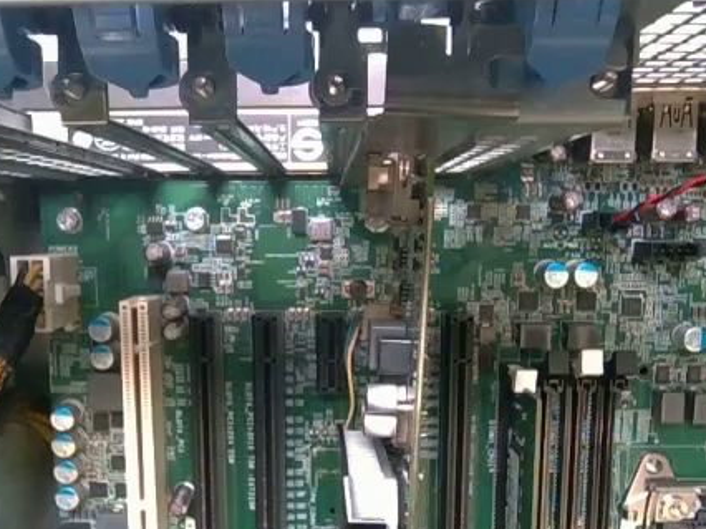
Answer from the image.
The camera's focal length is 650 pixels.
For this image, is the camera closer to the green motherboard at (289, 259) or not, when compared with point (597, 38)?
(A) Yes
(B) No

B

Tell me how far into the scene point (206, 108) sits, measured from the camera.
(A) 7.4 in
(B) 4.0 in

B

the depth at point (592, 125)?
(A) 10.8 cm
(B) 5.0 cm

A

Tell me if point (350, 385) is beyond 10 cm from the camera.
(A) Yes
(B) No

A

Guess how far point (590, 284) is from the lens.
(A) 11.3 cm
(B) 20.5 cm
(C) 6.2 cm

B

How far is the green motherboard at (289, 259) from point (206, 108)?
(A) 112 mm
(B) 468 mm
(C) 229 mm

A

